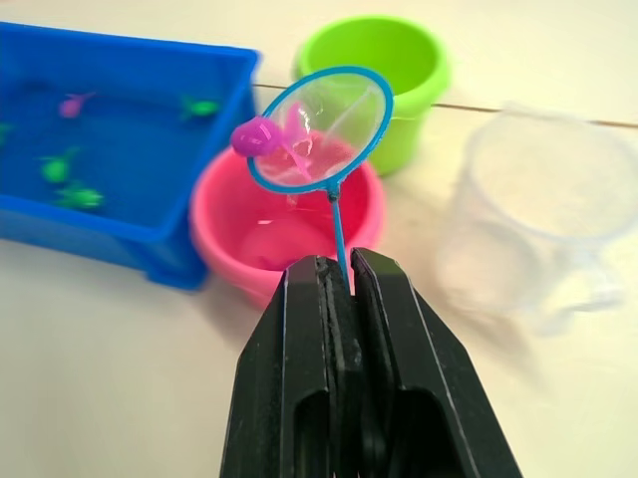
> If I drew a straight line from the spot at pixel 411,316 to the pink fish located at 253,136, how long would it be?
153 millimetres
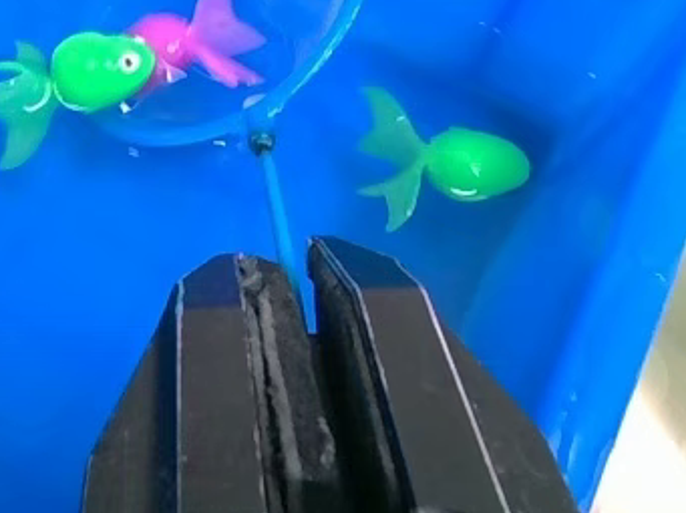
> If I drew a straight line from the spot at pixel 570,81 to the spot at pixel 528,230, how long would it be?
42 millimetres
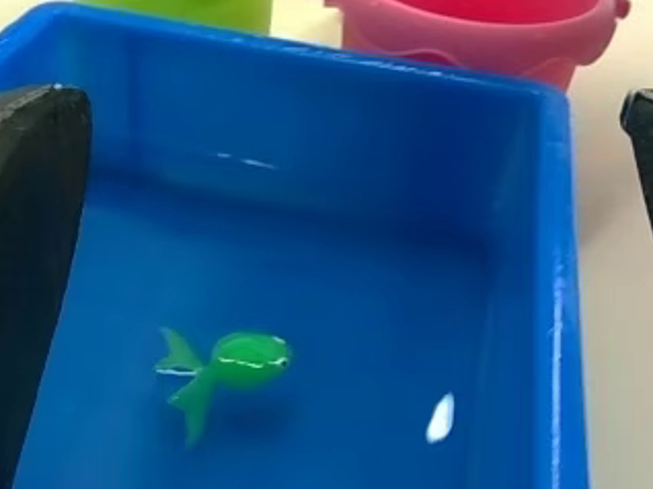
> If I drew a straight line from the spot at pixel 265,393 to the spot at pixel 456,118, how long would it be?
111 millimetres
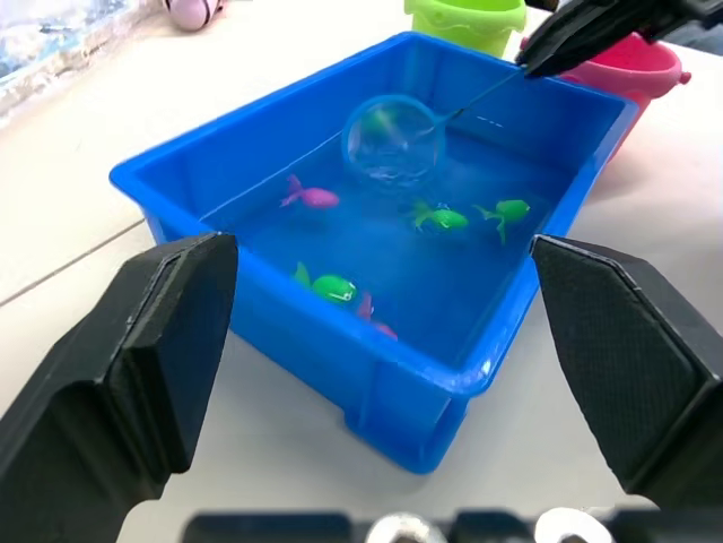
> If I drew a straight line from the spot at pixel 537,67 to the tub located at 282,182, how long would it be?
184 millimetres
